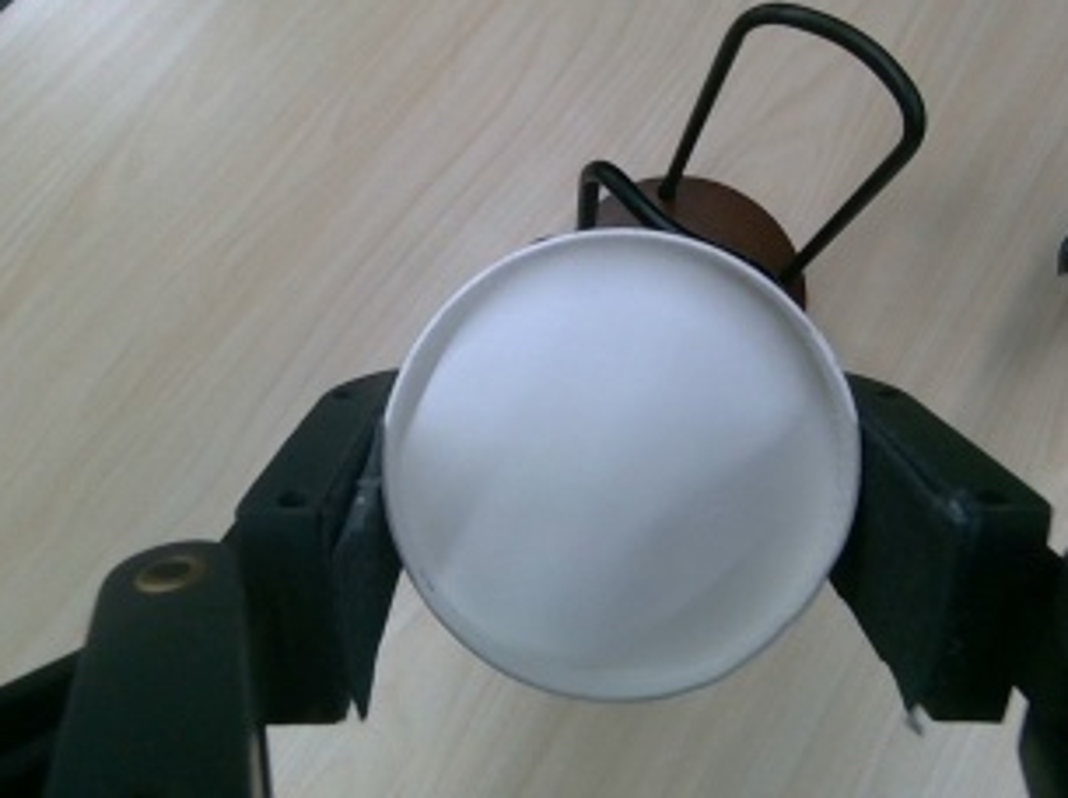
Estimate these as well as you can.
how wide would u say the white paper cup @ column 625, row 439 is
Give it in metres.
0.052 metres.
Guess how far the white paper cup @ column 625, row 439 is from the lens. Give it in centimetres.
8.6 centimetres.
